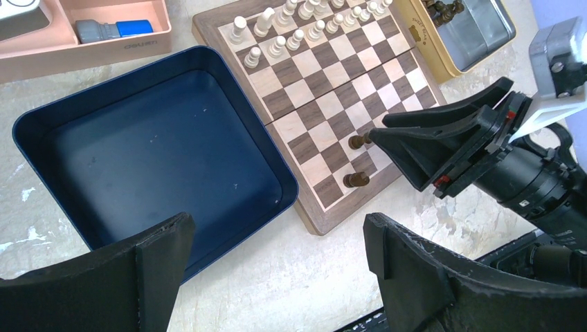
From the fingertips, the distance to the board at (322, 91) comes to 10 in.
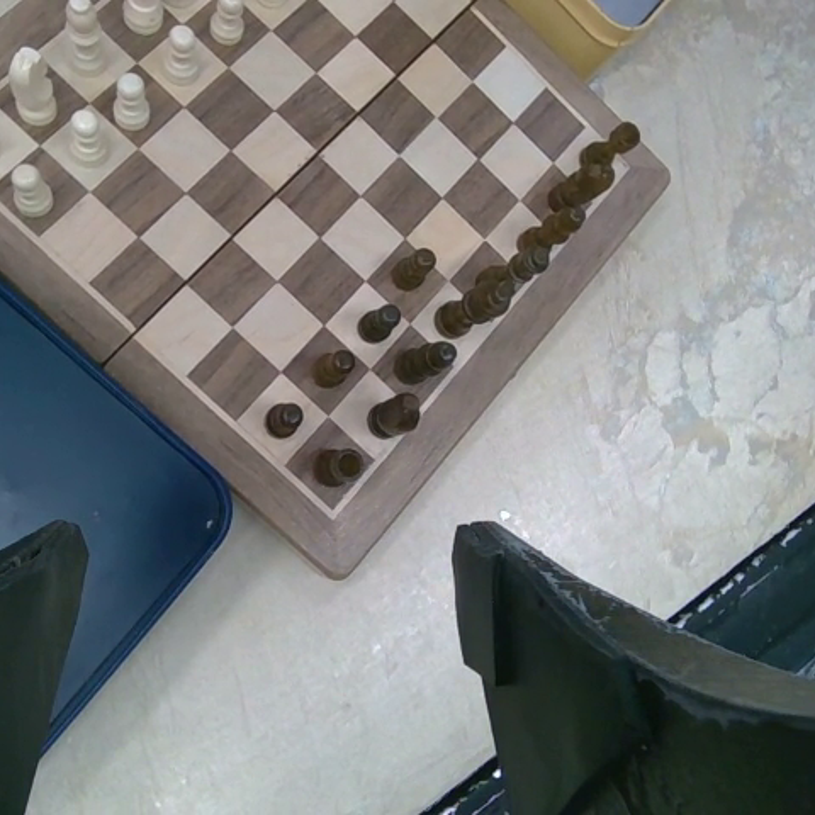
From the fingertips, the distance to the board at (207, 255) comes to 8 in.
